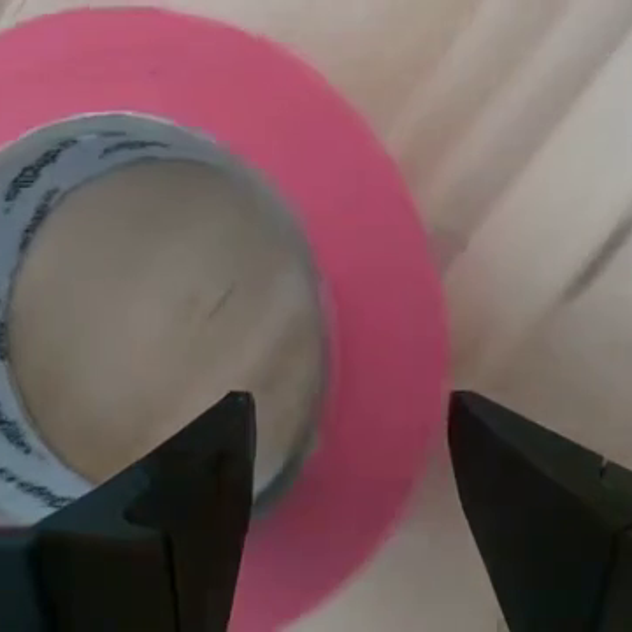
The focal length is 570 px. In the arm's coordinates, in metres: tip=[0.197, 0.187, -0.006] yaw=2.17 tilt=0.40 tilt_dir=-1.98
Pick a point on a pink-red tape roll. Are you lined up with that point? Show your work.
Pink-red tape roll: at (172, 67)
Spot straight below the gripper: (357, 420)
Gap right in the image ≈ -0.027 m
Gap up in the image ≈ 0.060 m
Image right, in the arm's axes = (cos(yaw), sin(yaw)) = (cos(2.17), sin(2.17)) = (-0.564, 0.826)
Image up, in the arm's axes = (-sin(yaw), cos(yaw)) = (-0.826, -0.564)
Move = gap right * image right + gap up * image up = -0.027 * (-0.564, 0.826) + 0.060 * (-0.826, -0.564) = (-0.034, -0.056) m
Goal = tip + move = (0.197, 0.187) + (-0.034, -0.056) = (0.163, 0.131) m
Length of the move = sqrt((-0.034)^2 + (-0.056)^2) = 0.066 m
Lined up (within 0.02 m)? 0.066 >= 0.02, so no
